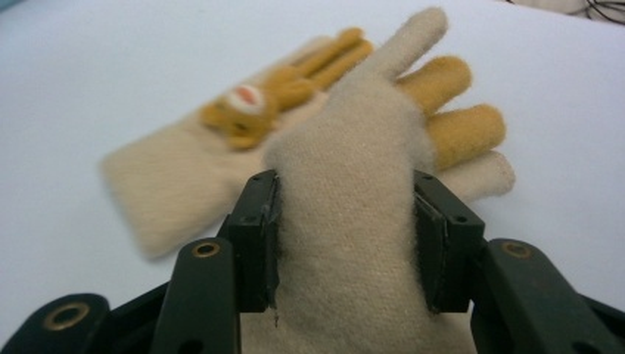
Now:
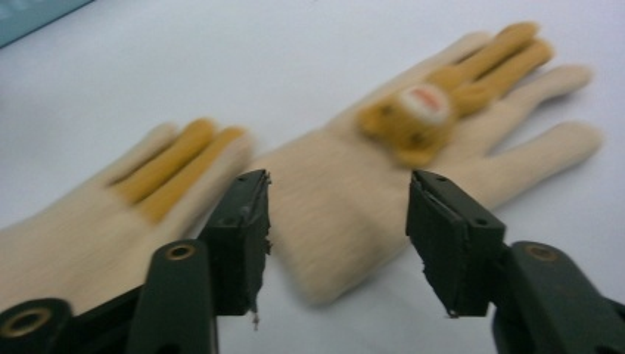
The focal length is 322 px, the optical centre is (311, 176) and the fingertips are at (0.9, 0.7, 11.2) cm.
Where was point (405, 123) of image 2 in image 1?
[232, 116]
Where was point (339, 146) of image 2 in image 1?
[186, 137]
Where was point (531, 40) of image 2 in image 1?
[358, 41]
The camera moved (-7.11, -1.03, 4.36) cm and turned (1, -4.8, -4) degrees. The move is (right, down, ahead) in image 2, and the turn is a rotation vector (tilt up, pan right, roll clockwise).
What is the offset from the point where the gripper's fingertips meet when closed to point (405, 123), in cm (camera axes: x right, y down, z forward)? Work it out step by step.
Match in image 1: (232, 116)
Lens distortion: small
With the camera's turn undone = (232, 116) rotated by (-1, 4.8, 4) degrees = (264, 118)
Parallax in x = 264 - 405 = -141 px
Pixels from centre = 264 - 311 = -47 px
Depth = (focal length * move right - pixels from centre * move ahead) / parallax = (322 * (-7.11) - (-47) * 4.36) / (-141) = (-2289.42 - (-204.92)) / (-141) = -2084.5 / (-141) = 14.8 cm
Right of the camera = (x - centre x) * depth / focal length = (405 - 311) * 14.8 / 322 = 4.3 cm
Down from the camera = (y - centre y) * depth / focal length = (123 - 176) * 14.8 / 322 = -2.4 cm
Offset = (right, down, depth) - fingertips = (4.3, -2.4, 14.8) - (0.9, 0.7, 11.2) = (3.4, -3.1, 3.6) cm
Between the fingers? no
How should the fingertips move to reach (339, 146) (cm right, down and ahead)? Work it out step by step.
Match in image 1: (186, 137)
Lens distortion: small
With the camera's turn undone = (186, 137) rotated by (-1, 4.8, 4) degrees = (219, 136)
Parallax in x = 219 - 339 = -120 px
Pixels from centre = 219 - 311 = -92 px
Depth = (focal length * move right - pixels from centre * move ahead) / parallax = (322 * (-7.11) - (-92) * 4.36) / (-120) = (-2289.42 - (-401.12)) / (-120) = -1888.3 / (-120) = 15.7 cm
Right of the camera = (x - centre x) * depth / focal length = (339 - 311) * 15.7 / 322 = 1.4 cm
Down from the camera = (y - centre y) * depth / focal length = (146 - 176) * 15.7 / 322 = -1.5 cm
Offset = (right, down, depth) - fingertips = (1.4, -1.5, 15.7) - (0.9, 0.7, 11.2) = (0.5, -2.2, 4.5) cm
Between the fingers? no
